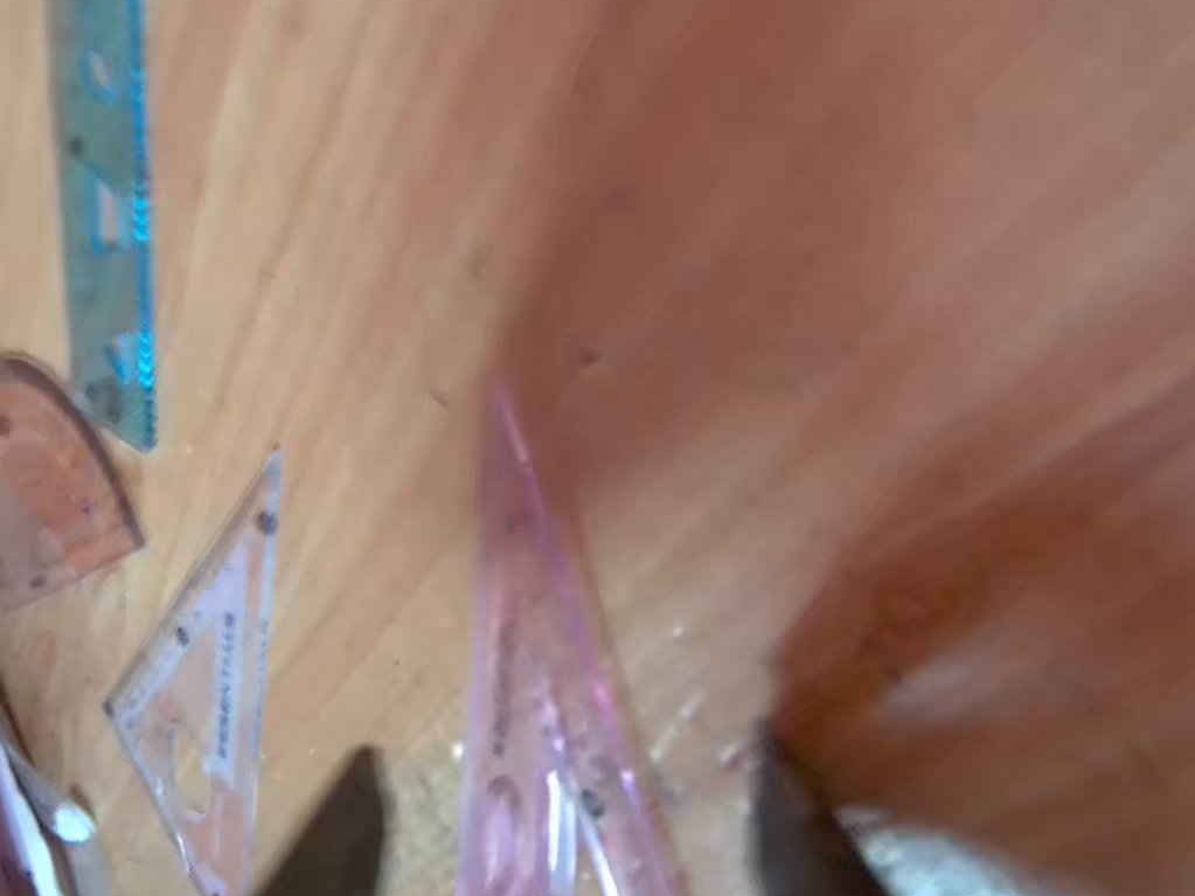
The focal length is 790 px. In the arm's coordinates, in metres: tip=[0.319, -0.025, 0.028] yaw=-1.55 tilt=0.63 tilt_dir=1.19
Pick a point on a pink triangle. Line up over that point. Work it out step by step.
Pink triangle: pixel (544, 747)
Spot straight below the gripper: (640, 713)
Offset right in the image ≈ -0.016 m
Offset up in the image ≈ -0.013 m
Image right, in the arm's axes = (cos(yaw), sin(yaw)) = (cos(-1.55), sin(-1.55)) = (0.021, -1.000)
Image up, in the arm's axes = (-sin(yaw), cos(yaw)) = (1.000, 0.021)
Move = offset right * image right + offset up * image up = -0.016 * (0.021, -1.000) + (-0.013) * (1.000, 0.021) = (-0.013, 0.016) m
Goal = tip + move = (0.319, -0.025) + (-0.013, 0.016) = (0.306, -0.009) m
Distance to move = sqrt((-0.013)^2 + 0.016^2) = 0.021 m
Already lined up (within 0.02 m)? 0.021 >= 0.02, so no
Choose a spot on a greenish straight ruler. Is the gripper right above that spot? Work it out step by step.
Greenish straight ruler: pixel (103, 57)
Spot straight below the gripper: (640, 713)
Offset right in the image ≈ -0.114 m
Offset up in the image ≈ 0.084 m
Image right, in the arm's axes = (cos(yaw), sin(yaw)) = (cos(-1.55), sin(-1.55)) = (0.021, -1.000)
Image up, in the arm's axes = (-sin(yaw), cos(yaw)) = (1.000, 0.021)
Move = offset right * image right + offset up * image up = -0.114 * (0.021, -1.000) + 0.084 * (1.000, 0.021) = (0.082, 0.116) m
Goal = tip + move = (0.319, -0.025) + (0.082, 0.116) = (0.401, 0.091) m
Distance to move = sqrt(0.082^2 + 0.116^2) = 0.142 m
Lined up (within 0.02 m)? 0.142 >= 0.02, so no
